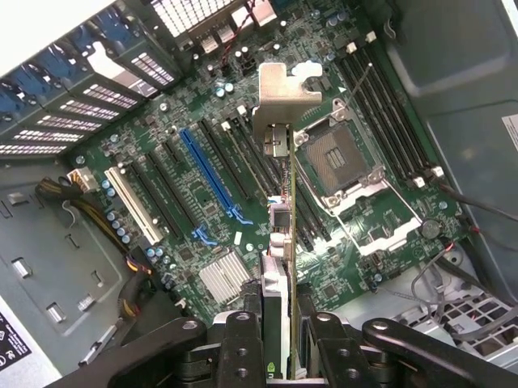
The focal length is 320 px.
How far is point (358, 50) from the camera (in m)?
0.303
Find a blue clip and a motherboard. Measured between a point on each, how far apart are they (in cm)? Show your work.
Blue clip: at (198, 232), depth ≈ 31.6 cm
Motherboard: at (184, 159), depth ≈ 31.8 cm
Difference across the image ≈ 7.4 cm
Depth difference = 31.8 − 31.6 = 0.2 cm
Total distance = √(difference across the image² + depth difference²) = √(7.4² + 0.2²) = 7.4 cm
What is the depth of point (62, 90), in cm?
20.5
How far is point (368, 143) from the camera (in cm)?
31.8
